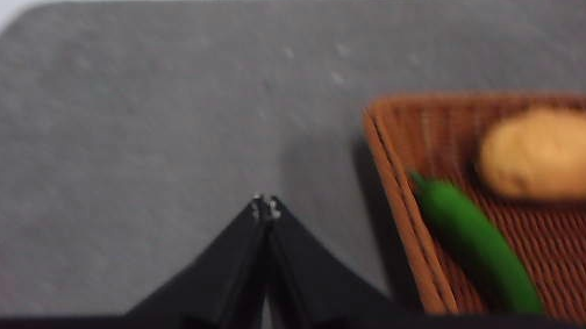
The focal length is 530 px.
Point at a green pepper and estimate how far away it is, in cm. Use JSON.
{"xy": [462, 228], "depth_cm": 32.0}
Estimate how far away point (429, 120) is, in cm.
40.9
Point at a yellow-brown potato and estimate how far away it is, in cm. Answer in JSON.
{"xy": [544, 154], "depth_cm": 34.3}
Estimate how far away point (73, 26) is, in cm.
69.7
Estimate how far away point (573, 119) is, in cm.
36.3
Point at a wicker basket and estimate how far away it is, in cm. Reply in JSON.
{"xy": [571, 245], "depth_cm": 34.3}
